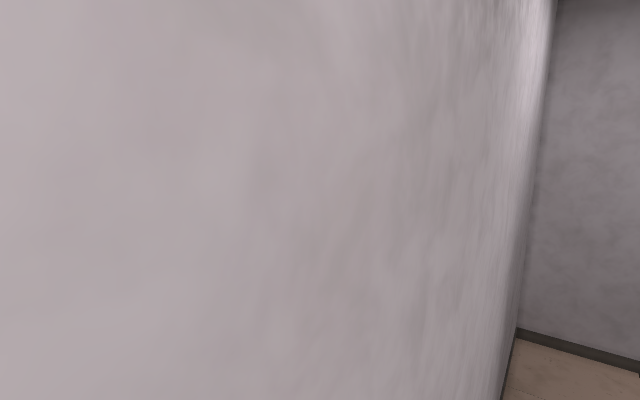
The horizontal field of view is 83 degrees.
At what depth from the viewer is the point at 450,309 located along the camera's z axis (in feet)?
2.191

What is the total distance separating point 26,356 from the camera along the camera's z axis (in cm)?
11.5

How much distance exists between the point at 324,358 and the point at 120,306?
0.604ft

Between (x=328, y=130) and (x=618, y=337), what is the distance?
3439 millimetres

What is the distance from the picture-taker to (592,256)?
2.621m

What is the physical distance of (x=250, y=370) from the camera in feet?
0.685

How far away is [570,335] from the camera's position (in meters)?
2.839

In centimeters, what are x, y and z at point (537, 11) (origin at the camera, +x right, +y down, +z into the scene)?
(80.9, -70.1, 133.6)

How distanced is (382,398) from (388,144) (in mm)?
287

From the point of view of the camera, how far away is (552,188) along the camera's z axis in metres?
2.650

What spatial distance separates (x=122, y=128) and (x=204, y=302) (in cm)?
8.8

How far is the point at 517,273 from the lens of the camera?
2311 millimetres

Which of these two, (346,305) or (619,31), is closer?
(346,305)

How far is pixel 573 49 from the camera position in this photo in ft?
7.811

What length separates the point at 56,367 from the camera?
123mm

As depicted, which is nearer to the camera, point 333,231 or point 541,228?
point 333,231

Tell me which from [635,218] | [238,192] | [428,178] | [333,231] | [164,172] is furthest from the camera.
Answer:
[635,218]

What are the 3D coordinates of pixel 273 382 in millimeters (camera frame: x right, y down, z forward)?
(-30, 116, 229)

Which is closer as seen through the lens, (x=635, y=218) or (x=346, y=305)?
(x=346, y=305)

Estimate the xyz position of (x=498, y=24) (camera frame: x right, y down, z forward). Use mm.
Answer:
(358, -352, 720)

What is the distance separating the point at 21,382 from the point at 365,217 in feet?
0.799

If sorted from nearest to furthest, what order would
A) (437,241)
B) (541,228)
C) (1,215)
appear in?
1. (1,215)
2. (437,241)
3. (541,228)

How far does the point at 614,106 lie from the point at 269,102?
2949 millimetres
